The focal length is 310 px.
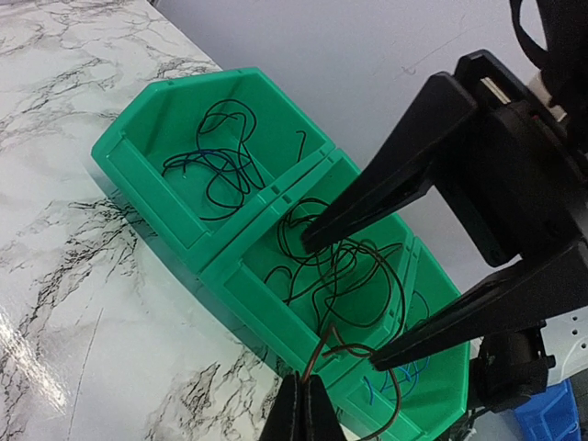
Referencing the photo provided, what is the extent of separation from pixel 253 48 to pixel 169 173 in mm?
289

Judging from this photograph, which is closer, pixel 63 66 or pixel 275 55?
pixel 63 66

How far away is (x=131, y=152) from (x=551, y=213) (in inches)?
9.03

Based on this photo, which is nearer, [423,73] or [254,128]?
[254,128]

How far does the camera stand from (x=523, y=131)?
81 mm

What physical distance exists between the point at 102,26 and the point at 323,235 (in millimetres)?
416

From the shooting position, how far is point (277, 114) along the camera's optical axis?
0.295 meters

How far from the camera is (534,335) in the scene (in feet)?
0.819

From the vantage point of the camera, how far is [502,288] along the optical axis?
81 mm

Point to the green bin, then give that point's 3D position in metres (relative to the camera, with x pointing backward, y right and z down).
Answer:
(147, 197), at (-0.188, -0.101, -0.019)

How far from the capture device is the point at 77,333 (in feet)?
0.481

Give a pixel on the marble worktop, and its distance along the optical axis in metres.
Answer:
(83, 275), 0.166 metres

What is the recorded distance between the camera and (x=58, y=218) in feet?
0.560

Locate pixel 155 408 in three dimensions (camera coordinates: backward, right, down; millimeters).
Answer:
(-154, -88, 111)

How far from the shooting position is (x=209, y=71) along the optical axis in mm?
381

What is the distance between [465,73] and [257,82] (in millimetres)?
232

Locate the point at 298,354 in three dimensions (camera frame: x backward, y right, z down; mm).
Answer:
(-198, -1, 86)

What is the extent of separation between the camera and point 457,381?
241mm

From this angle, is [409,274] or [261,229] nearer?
[261,229]
